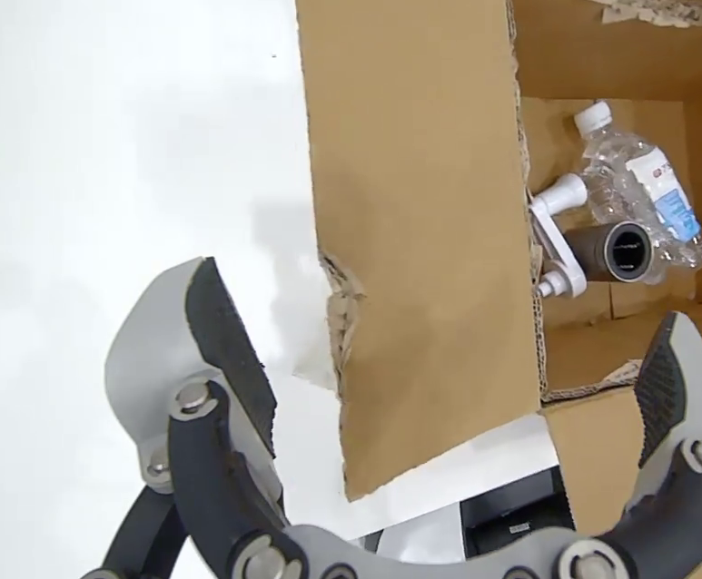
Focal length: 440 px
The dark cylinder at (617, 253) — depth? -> roughly 34.6cm
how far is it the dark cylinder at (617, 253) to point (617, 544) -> roughly 35.4cm
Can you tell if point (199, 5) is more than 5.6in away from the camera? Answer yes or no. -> yes
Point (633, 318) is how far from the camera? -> roughly 38.1cm
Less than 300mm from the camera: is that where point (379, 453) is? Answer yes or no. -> yes
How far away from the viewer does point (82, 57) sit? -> roughly 33.3cm
